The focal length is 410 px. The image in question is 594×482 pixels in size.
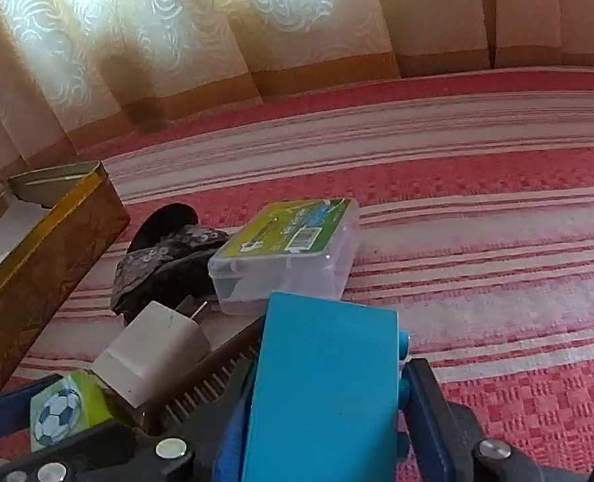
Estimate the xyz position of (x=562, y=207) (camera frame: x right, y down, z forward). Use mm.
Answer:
(152, -21, 203)

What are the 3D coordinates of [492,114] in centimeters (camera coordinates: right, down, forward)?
(16.3, -10.9, 30.9)

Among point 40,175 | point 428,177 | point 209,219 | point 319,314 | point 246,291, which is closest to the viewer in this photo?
point 319,314

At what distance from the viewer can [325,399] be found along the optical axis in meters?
0.098

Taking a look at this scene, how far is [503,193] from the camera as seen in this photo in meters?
0.224

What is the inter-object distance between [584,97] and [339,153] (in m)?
0.251

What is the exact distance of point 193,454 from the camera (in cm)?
7.6

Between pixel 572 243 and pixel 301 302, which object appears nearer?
pixel 301 302

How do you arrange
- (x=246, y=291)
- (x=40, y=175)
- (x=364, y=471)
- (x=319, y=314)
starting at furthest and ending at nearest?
(x=40, y=175) > (x=246, y=291) > (x=319, y=314) > (x=364, y=471)

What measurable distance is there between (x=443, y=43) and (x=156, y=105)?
0.333 meters

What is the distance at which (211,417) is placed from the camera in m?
0.090

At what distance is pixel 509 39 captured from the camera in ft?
1.186

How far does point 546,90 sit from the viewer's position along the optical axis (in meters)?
0.330

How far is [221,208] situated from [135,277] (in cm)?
10.0

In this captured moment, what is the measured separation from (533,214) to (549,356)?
0.096m

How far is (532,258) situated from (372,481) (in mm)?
145

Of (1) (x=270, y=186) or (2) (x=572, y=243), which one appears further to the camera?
(1) (x=270, y=186)

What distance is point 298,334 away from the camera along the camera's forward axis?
10.9cm

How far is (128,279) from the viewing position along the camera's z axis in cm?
19.7

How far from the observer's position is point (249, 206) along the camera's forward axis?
0.909 ft

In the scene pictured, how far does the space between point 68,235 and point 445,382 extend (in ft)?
0.799

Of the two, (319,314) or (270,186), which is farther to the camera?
(270,186)

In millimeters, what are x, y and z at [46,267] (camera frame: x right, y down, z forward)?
(-164, 15, 233)
